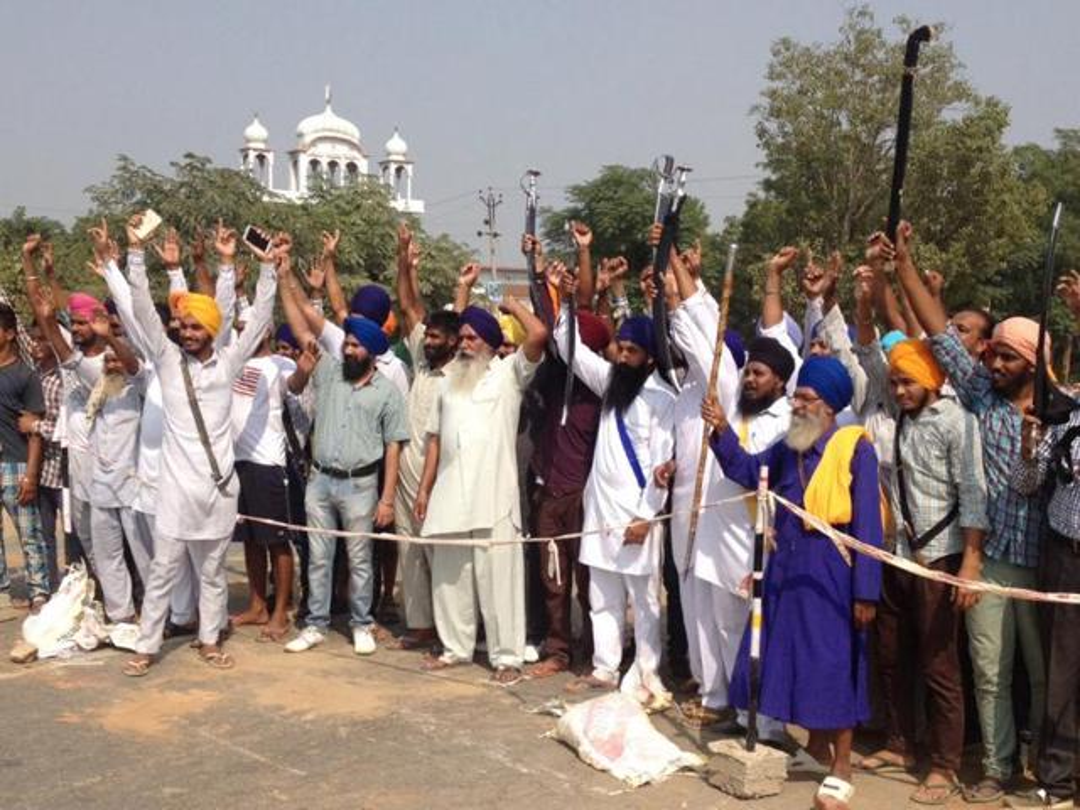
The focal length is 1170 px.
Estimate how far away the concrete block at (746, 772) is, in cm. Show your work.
Opposite edges: (704, 769), (788, 769)
Actual span ≈ 35.6 cm
Span in the image = 788 - 704 = 84 px
Distance = focal length × actual span / span in the image = 1170 × 35.6 / 84 = 495.9 cm
